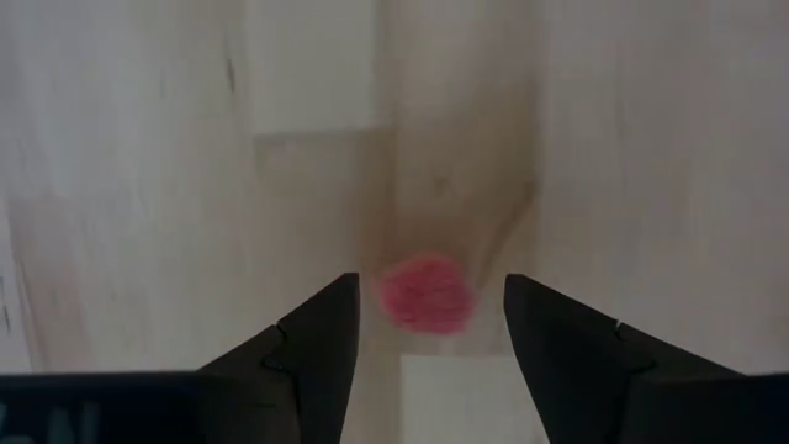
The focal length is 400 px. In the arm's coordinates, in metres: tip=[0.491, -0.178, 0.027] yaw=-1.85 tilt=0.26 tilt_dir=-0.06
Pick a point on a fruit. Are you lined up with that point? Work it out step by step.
Fruit: pixel (427, 296)
Where the gripper would land: (432, 279)
Offset right in the image ≈ -0.002 m
Offset up in the image ≈ -0.006 m
Image right, in the arm's axes = (cos(yaw), sin(yaw)) = (cos(-1.85), sin(-1.85)) = (-0.276, -0.961)
Image up, in the arm's axes = (-sin(yaw), cos(yaw)) = (0.961, -0.276)
Move = offset right * image right + offset up * image up = -0.002 * (-0.276, -0.961) + (-0.006) * (0.961, -0.276) = (-0.005, 0.004) m
Goal = tip + move = (0.491, -0.178) + (-0.005, 0.004) = (0.486, -0.174) m
Length of the move = sqrt((-0.005)^2 + 0.004^2) = 0.006 m
Lined up (within 0.02 m)? 0.006 < 0.02, so yes
